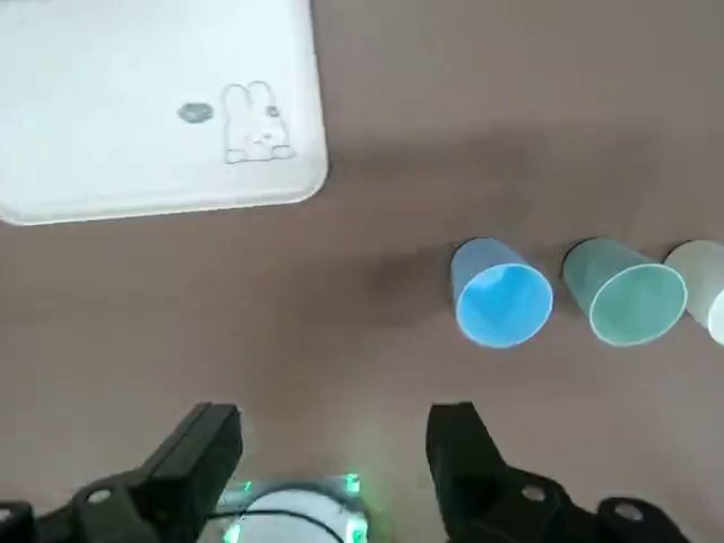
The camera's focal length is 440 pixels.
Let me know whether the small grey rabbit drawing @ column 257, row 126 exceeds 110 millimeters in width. no
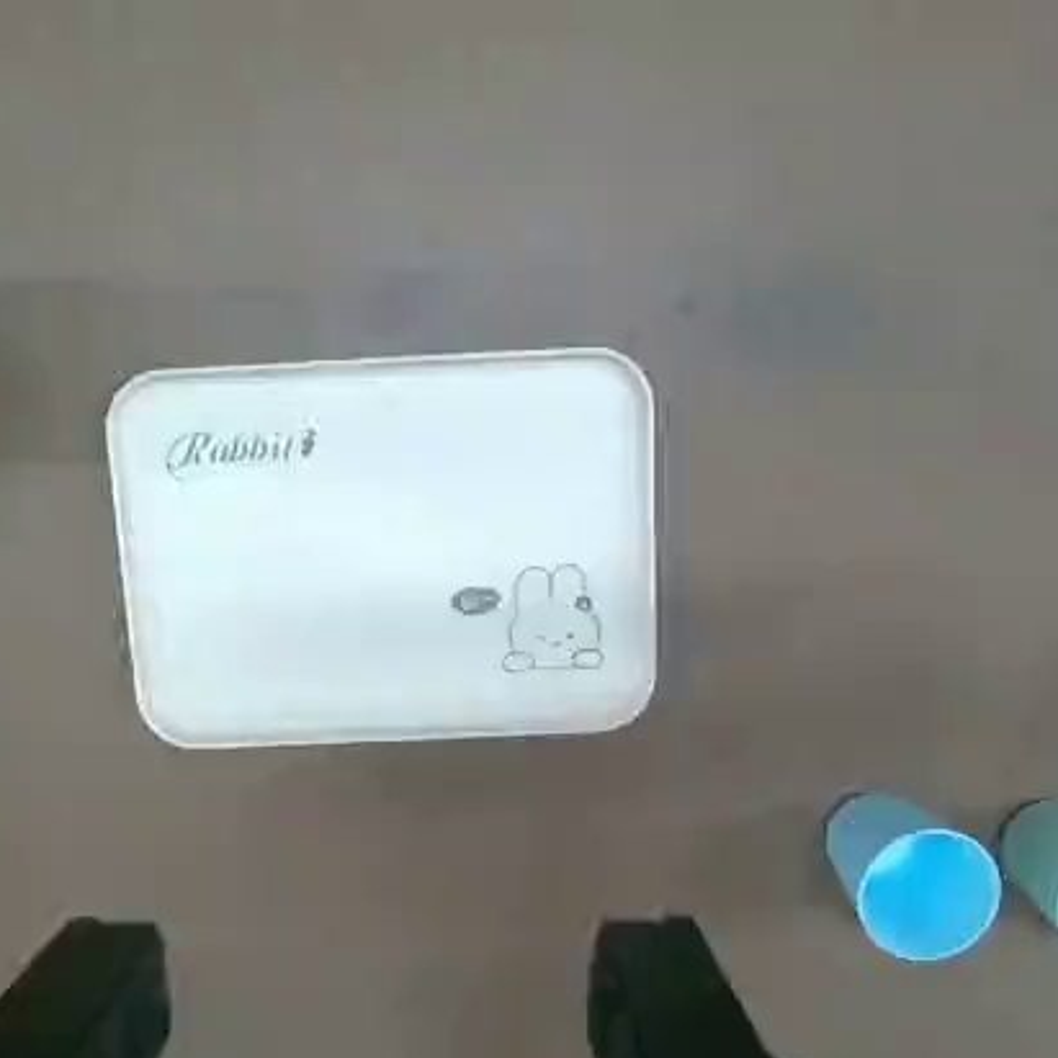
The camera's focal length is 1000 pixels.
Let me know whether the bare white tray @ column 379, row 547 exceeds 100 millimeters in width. yes
